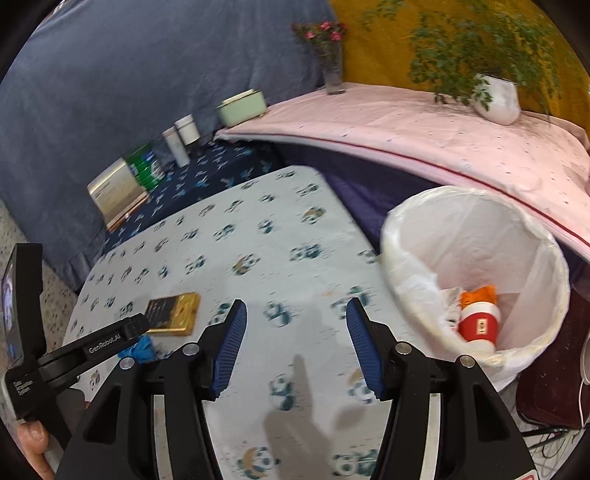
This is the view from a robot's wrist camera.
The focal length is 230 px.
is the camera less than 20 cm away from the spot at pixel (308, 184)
No.
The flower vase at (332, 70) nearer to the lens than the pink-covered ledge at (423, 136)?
No.
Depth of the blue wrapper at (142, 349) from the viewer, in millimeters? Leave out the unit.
205
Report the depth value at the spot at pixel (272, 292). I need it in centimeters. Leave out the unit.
24.3
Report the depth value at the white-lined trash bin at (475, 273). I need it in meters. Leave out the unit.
0.313
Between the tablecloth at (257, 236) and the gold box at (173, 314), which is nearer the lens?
gold box
